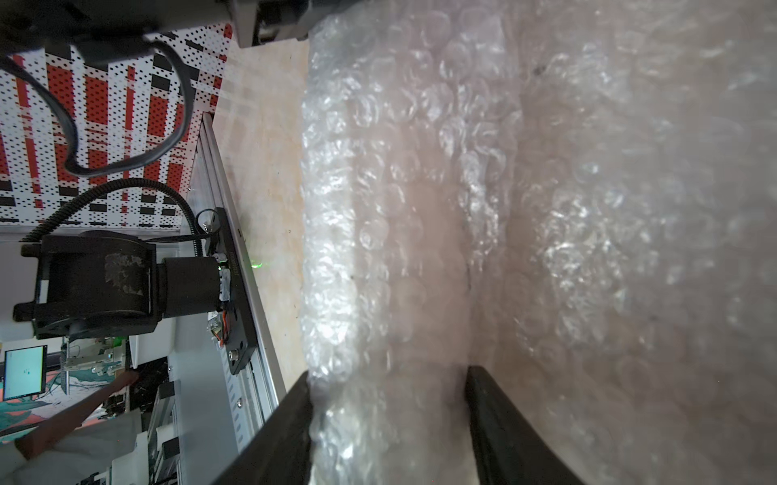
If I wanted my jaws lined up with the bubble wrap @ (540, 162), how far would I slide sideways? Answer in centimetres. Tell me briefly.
About 5.4cm right.
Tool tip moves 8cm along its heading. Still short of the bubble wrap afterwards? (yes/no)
No
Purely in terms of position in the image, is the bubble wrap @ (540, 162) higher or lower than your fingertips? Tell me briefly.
The bubble wrap @ (540, 162) is higher in the image.
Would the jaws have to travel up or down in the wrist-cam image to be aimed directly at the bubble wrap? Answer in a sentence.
The answer is up.
